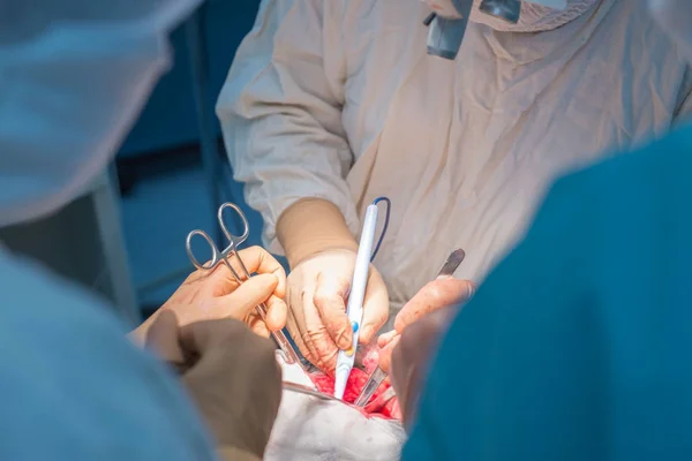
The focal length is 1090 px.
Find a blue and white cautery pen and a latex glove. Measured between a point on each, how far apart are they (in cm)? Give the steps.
Blue and white cautery pen: pixel (358, 299), depth ≈ 93.3 cm
Latex glove: pixel (231, 295), depth ≈ 86.1 cm
Offset in the image plane ≈ 10.2 cm
Depth offset = 93.3 - 86.1 = 7.2 cm
Total distance = √(offset in the image plane² + depth offset²) = √(10.2² + 7.2²) = 12.5 cm
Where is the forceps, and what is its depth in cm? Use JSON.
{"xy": [225, 258], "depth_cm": 88.8}
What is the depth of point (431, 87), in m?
0.974
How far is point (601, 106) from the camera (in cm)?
93.1
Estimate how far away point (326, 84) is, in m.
1.051
